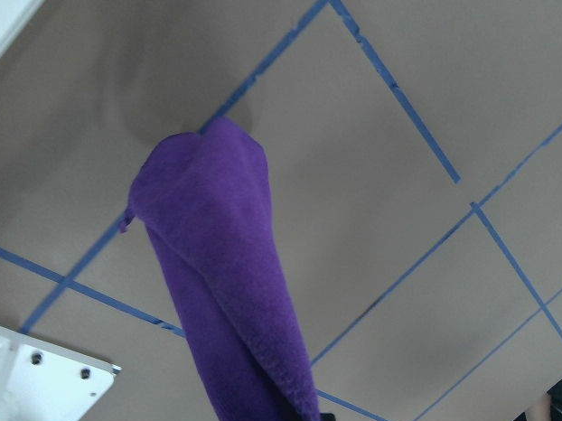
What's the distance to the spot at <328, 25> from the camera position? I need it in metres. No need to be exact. 0.41
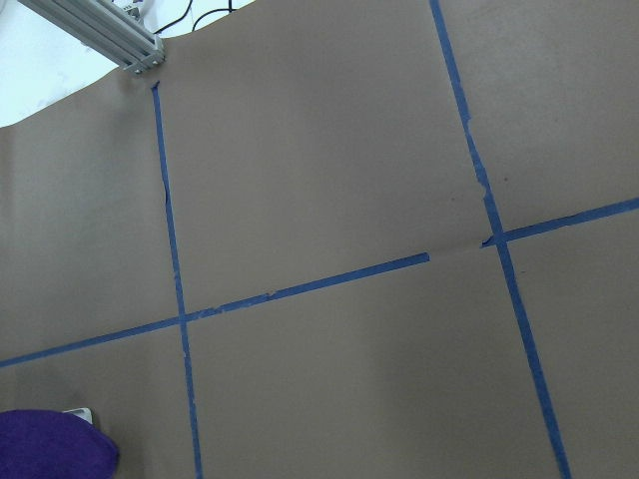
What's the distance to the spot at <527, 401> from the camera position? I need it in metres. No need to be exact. 0.43
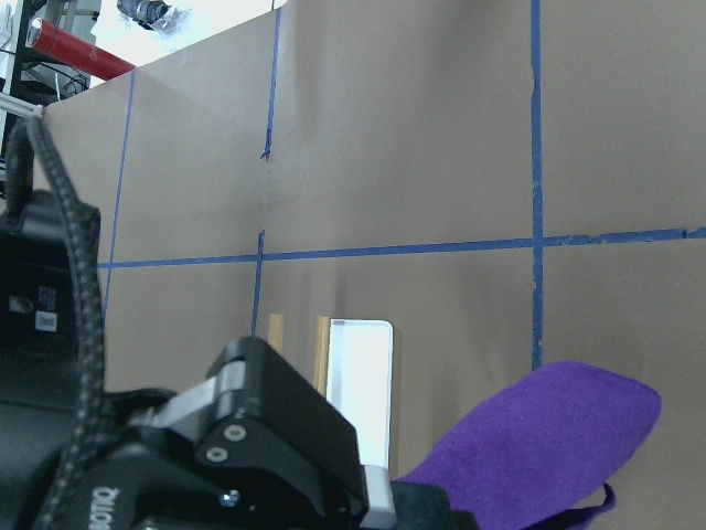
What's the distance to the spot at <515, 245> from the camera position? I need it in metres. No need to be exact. 0.54
